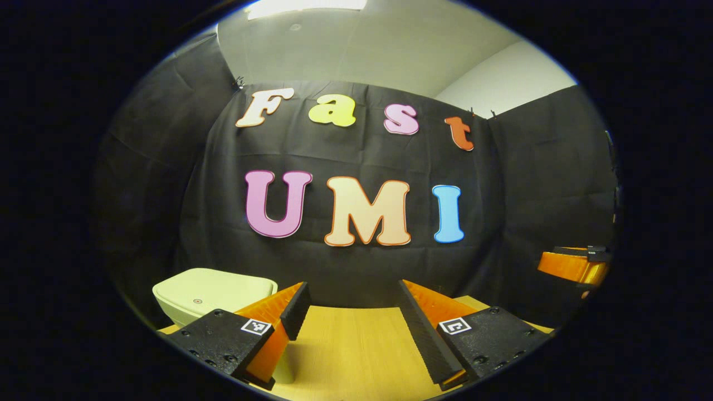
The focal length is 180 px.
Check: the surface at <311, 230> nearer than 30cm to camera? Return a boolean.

False

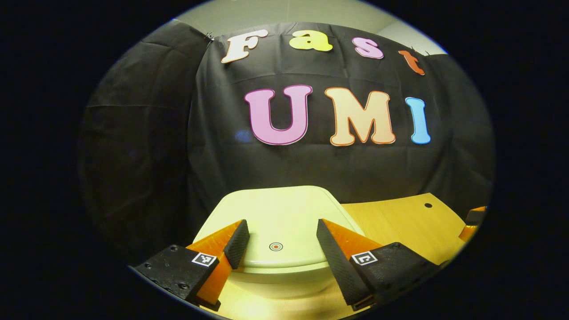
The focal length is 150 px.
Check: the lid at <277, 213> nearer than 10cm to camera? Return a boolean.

False

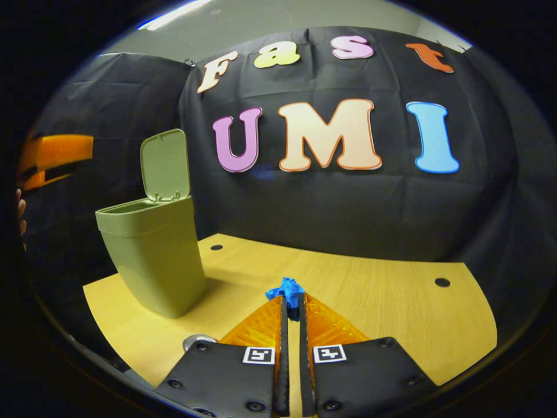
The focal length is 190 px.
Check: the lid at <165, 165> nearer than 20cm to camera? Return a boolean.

False

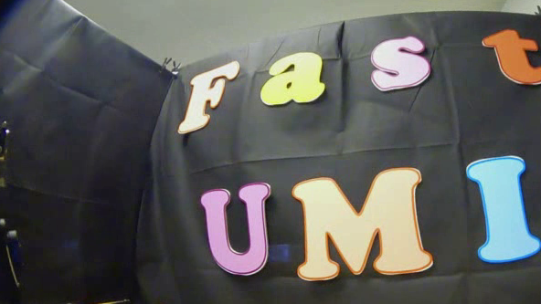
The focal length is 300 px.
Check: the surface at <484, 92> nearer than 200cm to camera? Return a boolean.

True

